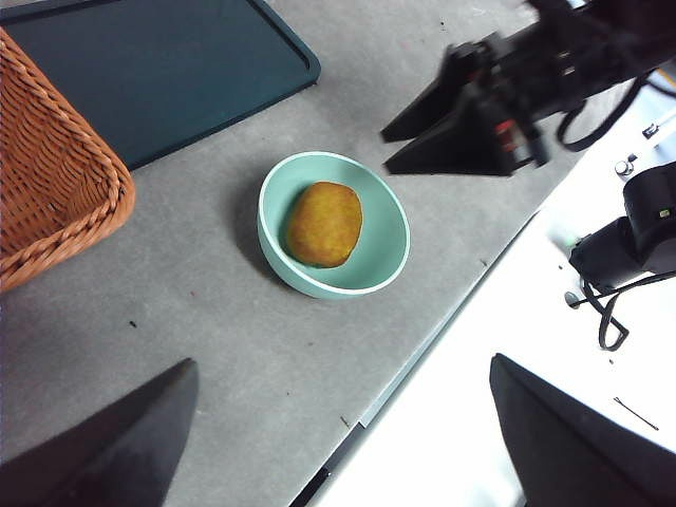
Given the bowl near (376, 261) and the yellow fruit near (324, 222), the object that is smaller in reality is the yellow fruit.
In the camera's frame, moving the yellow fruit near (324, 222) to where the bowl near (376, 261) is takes 0.041m to the right, 0.030m down and 0.022m forward.
